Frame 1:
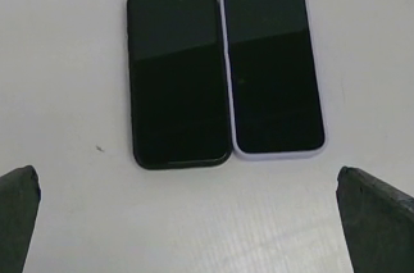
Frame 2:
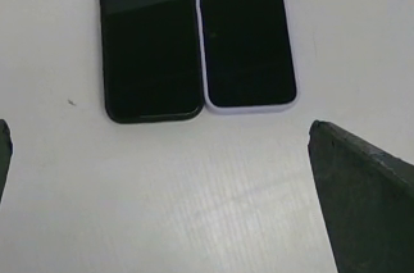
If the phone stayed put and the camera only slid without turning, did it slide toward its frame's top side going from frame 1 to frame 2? No
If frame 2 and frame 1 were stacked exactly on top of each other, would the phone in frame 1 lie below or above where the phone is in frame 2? Below
